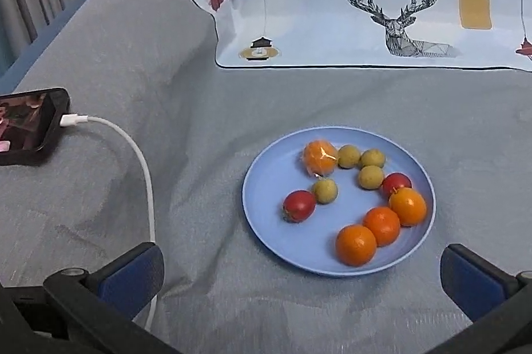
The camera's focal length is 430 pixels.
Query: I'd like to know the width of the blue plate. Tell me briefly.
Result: It's about 19 centimeters across.
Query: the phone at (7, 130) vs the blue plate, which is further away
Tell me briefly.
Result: My answer is the blue plate.
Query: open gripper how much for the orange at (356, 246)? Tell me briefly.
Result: My estimate is 4 centimeters.
